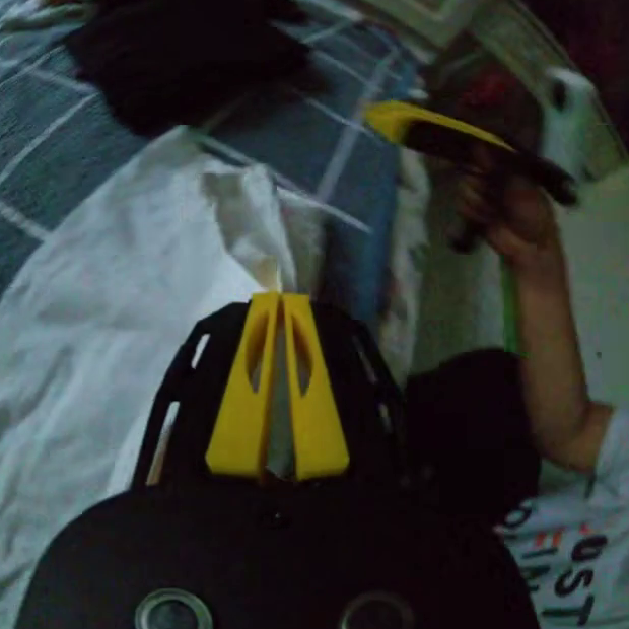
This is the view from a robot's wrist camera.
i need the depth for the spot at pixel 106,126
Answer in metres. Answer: 0.24 m
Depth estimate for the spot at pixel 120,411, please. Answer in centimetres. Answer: 20 cm
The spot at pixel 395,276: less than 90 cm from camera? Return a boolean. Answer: True
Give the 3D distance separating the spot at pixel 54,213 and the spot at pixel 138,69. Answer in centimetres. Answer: 22 cm
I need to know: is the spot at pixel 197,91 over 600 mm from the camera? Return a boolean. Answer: False
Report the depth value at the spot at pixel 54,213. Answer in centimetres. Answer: 20 cm
